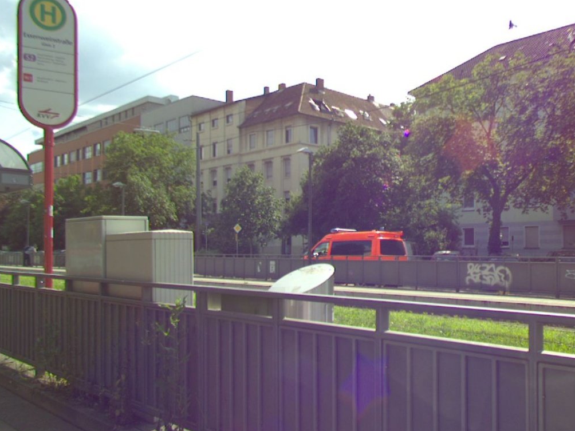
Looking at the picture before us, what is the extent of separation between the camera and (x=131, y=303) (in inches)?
161

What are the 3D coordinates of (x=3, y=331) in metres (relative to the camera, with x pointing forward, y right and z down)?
(6.38, -2.96, 1.19)

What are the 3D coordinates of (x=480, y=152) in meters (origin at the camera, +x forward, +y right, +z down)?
(26.88, 9.33, -2.97)

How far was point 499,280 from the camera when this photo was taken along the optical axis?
14163 mm

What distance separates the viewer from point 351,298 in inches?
583

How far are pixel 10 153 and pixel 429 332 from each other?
798 centimetres

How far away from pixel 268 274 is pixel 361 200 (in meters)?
13.1

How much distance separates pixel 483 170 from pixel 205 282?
2610cm

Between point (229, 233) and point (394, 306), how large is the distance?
23875 millimetres

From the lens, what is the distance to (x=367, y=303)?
47.2 ft

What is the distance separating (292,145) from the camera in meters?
60.4

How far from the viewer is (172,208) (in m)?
51.3

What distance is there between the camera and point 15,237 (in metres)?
79.1

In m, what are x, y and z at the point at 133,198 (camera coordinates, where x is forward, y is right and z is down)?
(48.05, -12.26, -1.32)

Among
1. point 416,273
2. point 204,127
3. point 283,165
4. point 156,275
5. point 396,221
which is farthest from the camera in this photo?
point 204,127

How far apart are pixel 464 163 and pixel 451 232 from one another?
10.0 m

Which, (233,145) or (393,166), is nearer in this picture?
(393,166)

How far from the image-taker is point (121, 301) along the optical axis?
13.7 feet

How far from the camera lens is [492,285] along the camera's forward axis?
14.3 meters

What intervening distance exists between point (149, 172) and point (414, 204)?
2761cm

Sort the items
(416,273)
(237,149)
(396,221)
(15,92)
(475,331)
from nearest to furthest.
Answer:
(15,92)
(475,331)
(416,273)
(396,221)
(237,149)

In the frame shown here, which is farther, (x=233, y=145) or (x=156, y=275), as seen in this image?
(x=233, y=145)

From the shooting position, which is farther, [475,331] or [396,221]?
[396,221]
